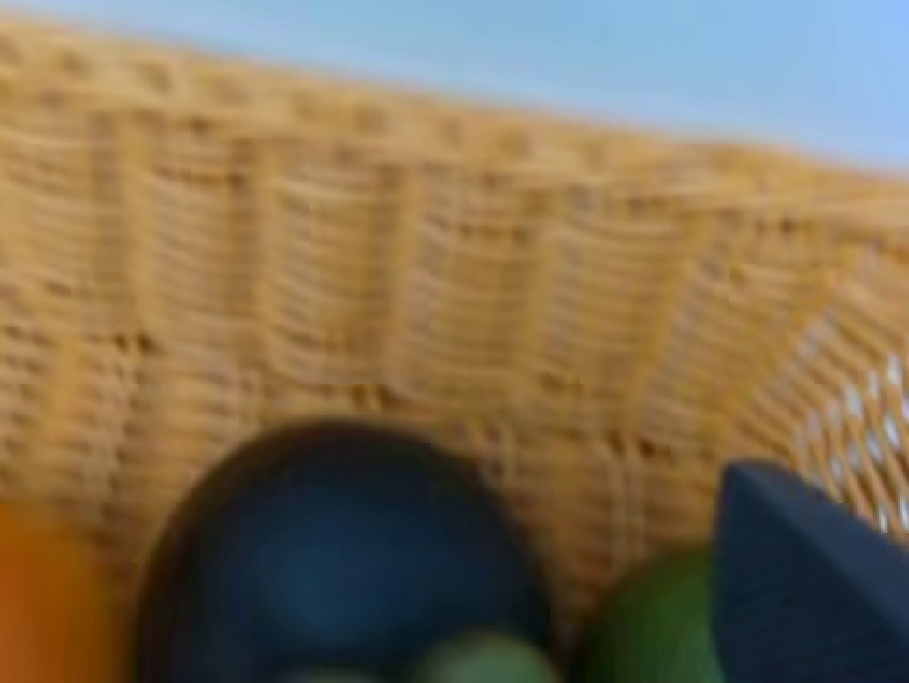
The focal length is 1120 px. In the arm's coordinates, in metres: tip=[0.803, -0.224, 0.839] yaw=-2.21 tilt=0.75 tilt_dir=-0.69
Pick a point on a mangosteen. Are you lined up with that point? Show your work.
Mangosteen: pixel (337, 534)
Spot straight below the gripper: (326, 569)
Gap right in the image ≈ 0.001 m
Gap up in the image ≈ 0.005 m
Image right, in the arm's axes = (cos(yaw), sin(yaw)) = (cos(-2.21), sin(-2.21)) = (-0.597, -0.803)
Image up, in the arm's axes = (-sin(yaw), cos(yaw)) = (0.803, -0.597)
Move = gap right * image right + gap up * image up = 0.001 * (-0.597, -0.803) + 0.005 * (0.803, -0.597) = (0.003, -0.004) m
New position = tip + move = (0.803, -0.224) + (0.003, -0.004) = (0.806, -0.228) m
Distance to move = sqrt(0.003^2 + (-0.004)^2) = 0.005 m
Lined up (within 0.02 m)? 0.005 < 0.02, so yes
